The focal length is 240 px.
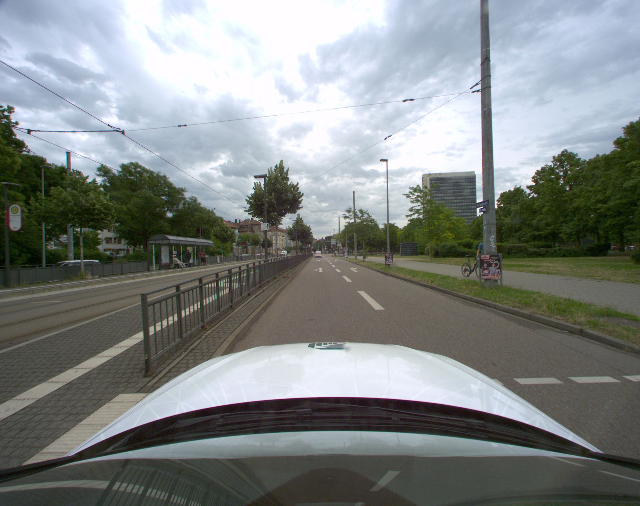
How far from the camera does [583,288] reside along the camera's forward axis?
7.35 meters

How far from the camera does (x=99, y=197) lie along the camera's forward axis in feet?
43.3

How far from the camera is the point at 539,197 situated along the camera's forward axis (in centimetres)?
3790

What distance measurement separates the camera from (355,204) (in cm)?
3961

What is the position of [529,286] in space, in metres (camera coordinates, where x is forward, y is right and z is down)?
(8.30, 7.09, 1.18)

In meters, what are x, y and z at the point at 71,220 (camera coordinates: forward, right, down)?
(12.47, -13.16, -1.59)

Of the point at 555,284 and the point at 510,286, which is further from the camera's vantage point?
the point at 555,284

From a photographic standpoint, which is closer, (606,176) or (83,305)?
(83,305)

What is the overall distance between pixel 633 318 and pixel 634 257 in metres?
15.1

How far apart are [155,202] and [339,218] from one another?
157ft

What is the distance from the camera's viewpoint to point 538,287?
7.96 meters

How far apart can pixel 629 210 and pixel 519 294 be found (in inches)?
880

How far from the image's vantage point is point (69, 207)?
1263cm

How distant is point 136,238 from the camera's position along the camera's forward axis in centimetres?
4667

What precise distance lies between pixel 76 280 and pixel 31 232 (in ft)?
42.3

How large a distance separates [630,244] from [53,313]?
2633 cm

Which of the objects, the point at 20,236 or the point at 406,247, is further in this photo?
the point at 406,247

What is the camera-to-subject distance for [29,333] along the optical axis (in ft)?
15.8

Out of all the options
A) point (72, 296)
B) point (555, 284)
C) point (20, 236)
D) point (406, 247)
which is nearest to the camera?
point (555, 284)

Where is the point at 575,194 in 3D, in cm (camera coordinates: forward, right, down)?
(2644, 2771, -626)

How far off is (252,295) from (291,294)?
141cm

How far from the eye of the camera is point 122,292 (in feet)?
32.8

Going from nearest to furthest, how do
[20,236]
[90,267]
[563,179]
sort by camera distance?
[90,267] → [20,236] → [563,179]
